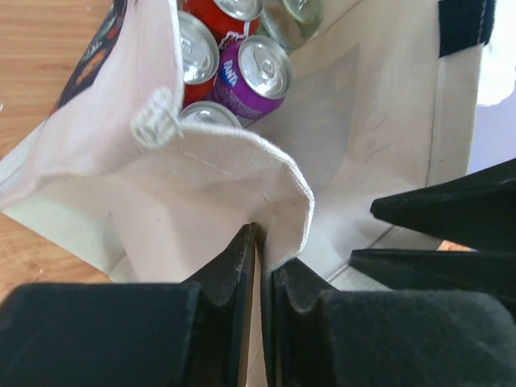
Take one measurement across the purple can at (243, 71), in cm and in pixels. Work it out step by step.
Physical size ≈ 6.1 cm
Edge pixels: (222, 54), (281, 102)
Apparent size = sqrt((281 - 222)^2 + (102 - 54)^2) = 76 px
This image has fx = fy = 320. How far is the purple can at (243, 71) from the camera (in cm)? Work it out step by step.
Distance = focal length * physical size / apparent size = 320 * 6.1 / 76 = 25.7 cm
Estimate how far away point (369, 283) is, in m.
0.150
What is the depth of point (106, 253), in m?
0.268
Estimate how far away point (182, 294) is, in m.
0.034
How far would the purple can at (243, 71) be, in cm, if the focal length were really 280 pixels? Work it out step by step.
Distance = focal length * physical size / apparent size = 280 * 6.1 / 76 = 22.5 cm
